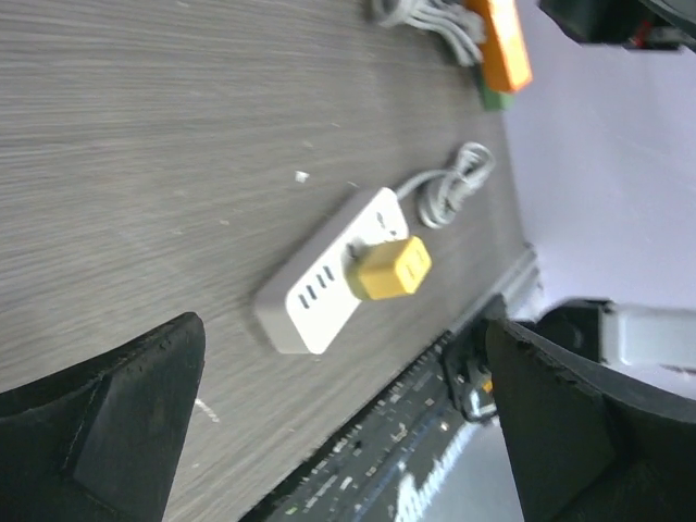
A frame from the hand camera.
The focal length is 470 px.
[request] Which direction should the gripper move sideways to give the white power strip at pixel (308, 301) a wide berth?
[reply] right
[request] Measured directly from the gripper's fingertips, is the glossy yellow plug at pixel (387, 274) more than 11 cm away? True or false?
[reply] true
